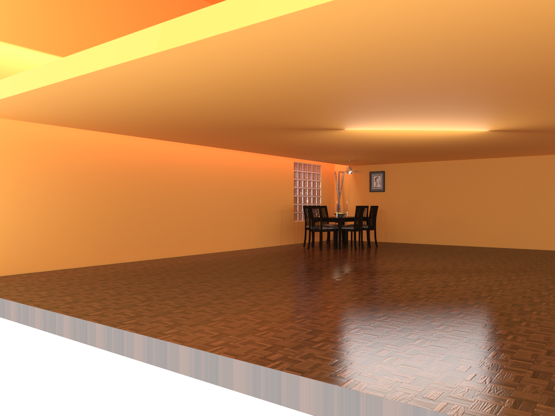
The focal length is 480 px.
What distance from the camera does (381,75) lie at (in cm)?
336

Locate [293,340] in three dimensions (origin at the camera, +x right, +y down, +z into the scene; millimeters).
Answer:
(95, 786, 2849)

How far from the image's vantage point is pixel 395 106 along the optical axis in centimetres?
445

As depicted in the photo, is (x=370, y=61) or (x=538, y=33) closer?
(x=538, y=33)

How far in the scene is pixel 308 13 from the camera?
2284 mm

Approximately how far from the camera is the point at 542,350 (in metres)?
2.65

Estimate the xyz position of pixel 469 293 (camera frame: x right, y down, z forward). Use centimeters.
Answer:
(174, 78, 436)

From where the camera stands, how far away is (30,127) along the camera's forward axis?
5.69 meters

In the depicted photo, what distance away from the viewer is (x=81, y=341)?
3.38 meters

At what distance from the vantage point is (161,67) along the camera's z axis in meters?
3.18

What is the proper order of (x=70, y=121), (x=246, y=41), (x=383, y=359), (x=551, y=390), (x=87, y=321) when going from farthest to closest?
(x=70, y=121)
(x=87, y=321)
(x=246, y=41)
(x=383, y=359)
(x=551, y=390)

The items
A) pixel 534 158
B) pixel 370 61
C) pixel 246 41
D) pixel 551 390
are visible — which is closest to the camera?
pixel 551 390

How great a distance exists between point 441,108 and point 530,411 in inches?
126

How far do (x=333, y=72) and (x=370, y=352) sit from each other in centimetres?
185

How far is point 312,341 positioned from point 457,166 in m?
7.77

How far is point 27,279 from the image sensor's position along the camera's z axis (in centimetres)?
521

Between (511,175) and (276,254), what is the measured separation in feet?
15.7

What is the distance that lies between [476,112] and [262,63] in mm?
2625

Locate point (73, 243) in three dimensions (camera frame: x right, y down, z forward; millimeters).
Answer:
(-2601, 453, 6127)

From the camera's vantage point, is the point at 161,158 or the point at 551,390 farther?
the point at 161,158

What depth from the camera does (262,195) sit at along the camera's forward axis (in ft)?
30.1

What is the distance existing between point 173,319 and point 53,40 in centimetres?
431

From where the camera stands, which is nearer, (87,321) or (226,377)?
(226,377)
